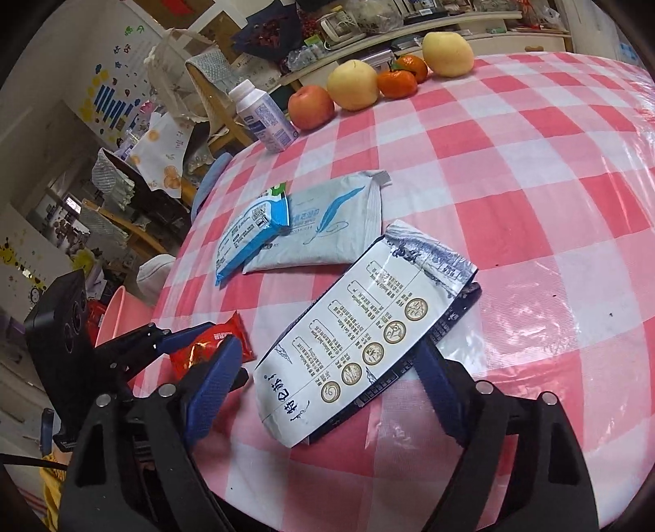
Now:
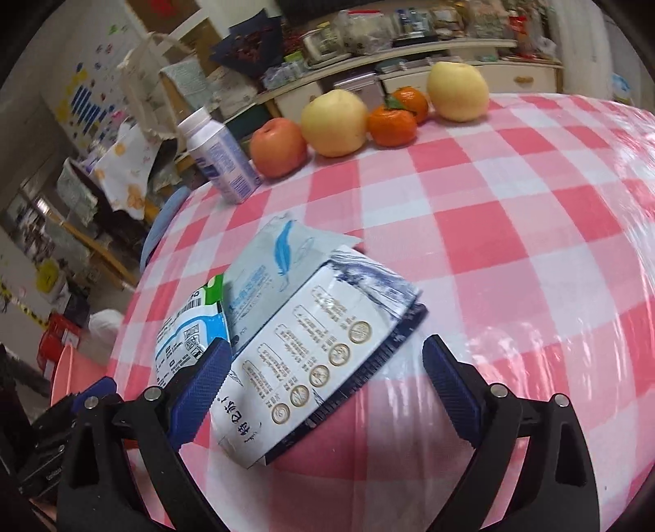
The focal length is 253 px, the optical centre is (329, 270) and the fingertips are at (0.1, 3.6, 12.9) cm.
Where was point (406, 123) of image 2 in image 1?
[407, 80]
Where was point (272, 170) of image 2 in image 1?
[306, 123]
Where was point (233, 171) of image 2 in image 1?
[276, 125]
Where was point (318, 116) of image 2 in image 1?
[340, 79]
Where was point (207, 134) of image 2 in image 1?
[254, 98]
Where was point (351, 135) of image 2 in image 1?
[366, 91]
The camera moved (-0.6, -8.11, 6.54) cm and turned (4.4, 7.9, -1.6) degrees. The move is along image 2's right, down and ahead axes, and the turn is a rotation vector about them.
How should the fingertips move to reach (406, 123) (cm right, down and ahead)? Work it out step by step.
Same point in image 1: (407, 80)
Lens distortion: too large to triangulate
Depth by eye ~ 22.4 cm
Right of the camera ~ 8.1 cm
Down from the camera ~ -15.5 cm
From the fingertips = (right, down, depth) - fingertips = (8.1, -15.5, 22.4) - (0.1, 3.6, 12.9) = (8.0, -19.1, 9.5) cm
Would the fingertips close on that exact spot? no
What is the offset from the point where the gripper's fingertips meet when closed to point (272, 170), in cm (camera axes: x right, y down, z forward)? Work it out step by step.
Same point in image 1: (306, 123)
Lens distortion: too large to triangulate
Depth by eye ~ 28.7 cm
Right of the camera ~ -7.1 cm
Down from the camera ~ -12.4 cm
From the fingertips = (right, down, depth) - fingertips = (-7.1, -12.4, 28.7) - (0.1, 3.6, 12.9) = (-7.2, -16.0, 15.8) cm
Would the fingertips close on that exact spot? no
